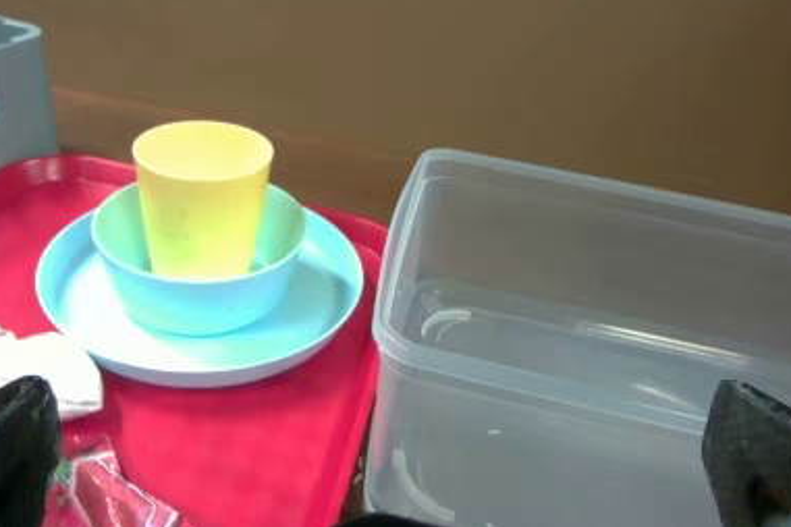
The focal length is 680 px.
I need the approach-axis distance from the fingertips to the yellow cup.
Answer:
around 26.6 centimeters
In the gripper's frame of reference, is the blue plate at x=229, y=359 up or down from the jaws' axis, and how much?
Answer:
down 16.2 centimeters
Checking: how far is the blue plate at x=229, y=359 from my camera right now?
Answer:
around 34.3 centimeters
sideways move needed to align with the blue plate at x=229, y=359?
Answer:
left 7.9 centimeters
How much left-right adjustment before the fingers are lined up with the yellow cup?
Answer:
left 10.1 centimeters
